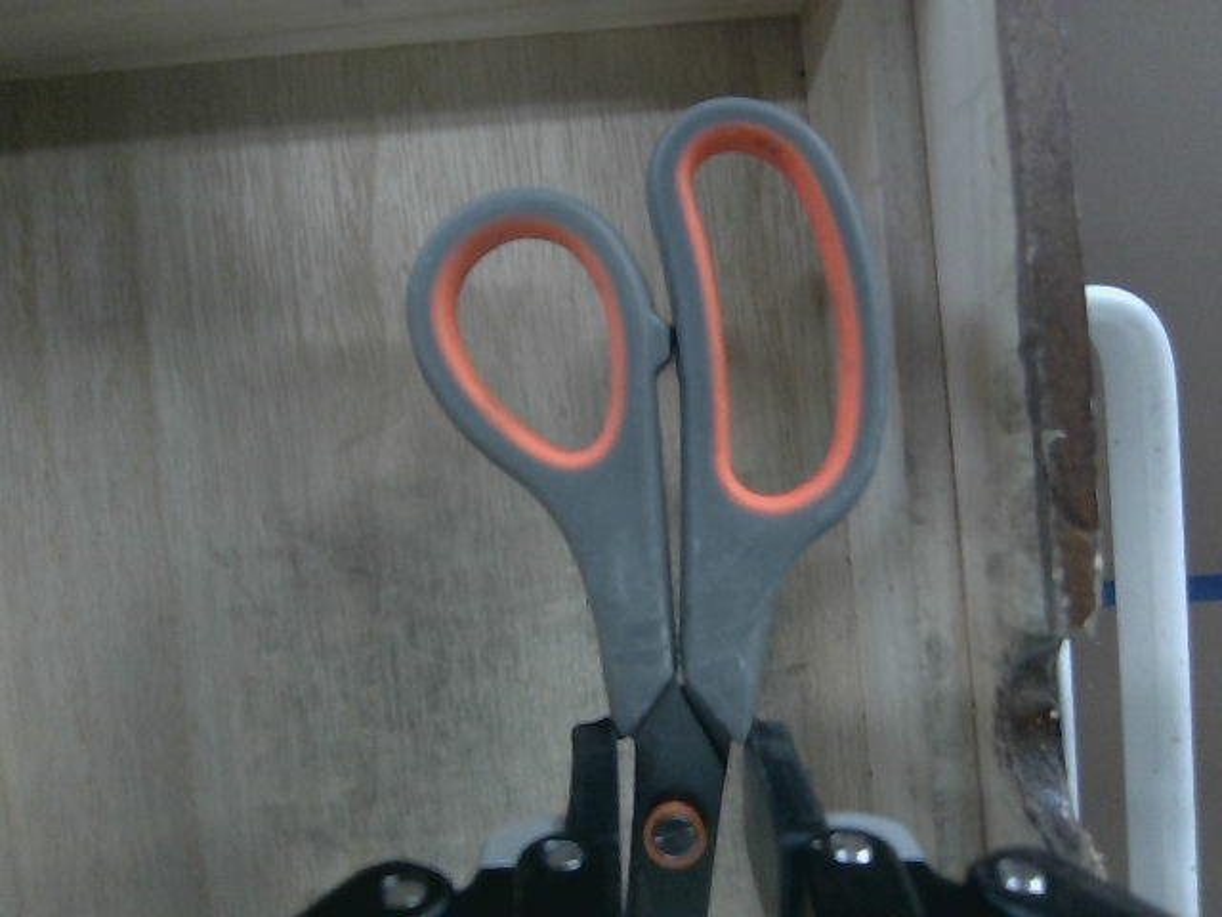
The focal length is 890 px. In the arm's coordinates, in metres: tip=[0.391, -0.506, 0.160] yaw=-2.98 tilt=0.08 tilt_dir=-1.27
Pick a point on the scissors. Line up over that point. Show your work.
Scissors: at (680, 692)
Going straight down, the gripper lands at: (680, 780)
Gap right in the picture ≈ -0.001 m
Gap up in the picture ≈ 0.020 m
Picture right, in the arm's axes = (cos(yaw), sin(yaw)) = (cos(-2.98), sin(-2.98)) = (-0.987, -0.161)
Picture up, in the arm's axes = (-sin(yaw), cos(yaw)) = (0.161, -0.987)
Move = gap right × picture right + gap up × picture up = -0.001 × (-0.987, -0.161) + 0.020 × (0.161, -0.987) = (0.004, -0.020) m
Target = tip + move = (0.391, -0.506) + (0.004, -0.020) = (0.395, -0.526) m
Length of the move = √(0.004² + (-0.020)²) = 0.02040 m
Lined up to begin with (within 0.02 m)? 0.02040 ≥ 0.02, so no
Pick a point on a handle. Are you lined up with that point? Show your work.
Handle: at (745, 535)
Going straight down, the gripper lands at: (680, 780)
Gap right in the picture ≈ 0.011 m
Gap up in the picture ≈ 0.046 m
Picture right, in the arm's axes = (cos(yaw), sin(yaw)) = (cos(-2.98), sin(-2.98)) = (-0.987, -0.161)
Picture up, in the arm's axes = (-sin(yaw), cos(yaw)) = (0.161, -0.987)
Move = gap right × picture right + gap up × picture up = 0.011 × (-0.987, -0.161) + 0.046 × (0.161, -0.987) = (-0.003, -0.047) m
Target = tip + move = (0.391, -0.506) + (-0.003, -0.047) = (0.388, -0.553) m
Length of the move = √((-0.003)² + (-0.047)²) = 0.047 m
Lined up (within 0.02 m)? 0.047 ≥ 0.02, so no
